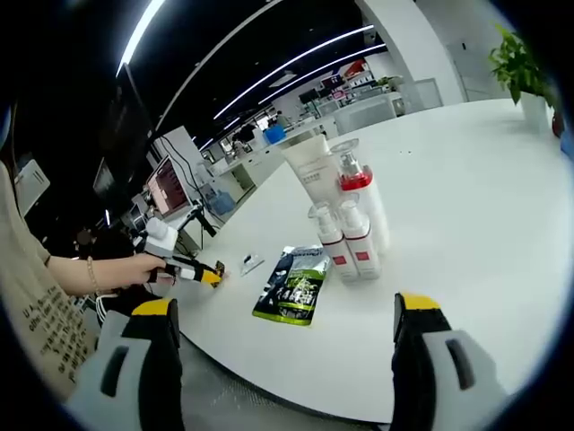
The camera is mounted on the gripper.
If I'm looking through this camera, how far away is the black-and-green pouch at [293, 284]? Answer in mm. 291 millimetres.
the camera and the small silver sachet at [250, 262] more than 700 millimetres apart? Nope.
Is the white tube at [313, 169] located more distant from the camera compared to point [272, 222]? Nope.
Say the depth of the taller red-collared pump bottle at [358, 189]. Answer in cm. 20.0 centimetres.
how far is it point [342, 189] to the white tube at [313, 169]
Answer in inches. 1.7 inches.
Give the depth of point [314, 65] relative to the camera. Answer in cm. 408.8 centimetres.
